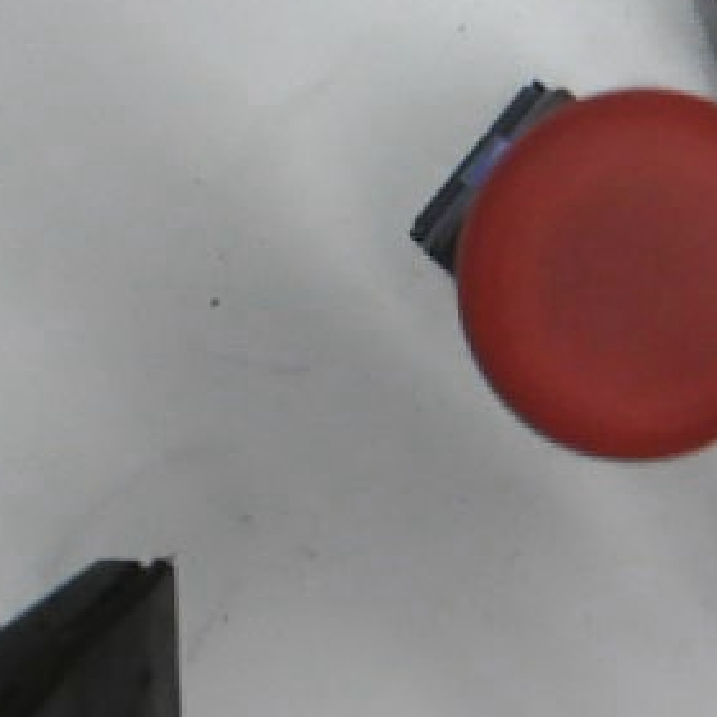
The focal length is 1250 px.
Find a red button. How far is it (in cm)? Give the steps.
Pixel: (641, 252)
Endpoints: (637, 90), (637, 457)
Size in pixels = 457 - 90 = 367 px
Actual size ~ 3.8 cm
Depth = focal length * actual size / size in pixels = 1250 * 3.8 / 367 = 12.9 cm
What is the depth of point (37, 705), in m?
0.086
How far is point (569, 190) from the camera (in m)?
0.128
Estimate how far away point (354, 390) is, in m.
0.204
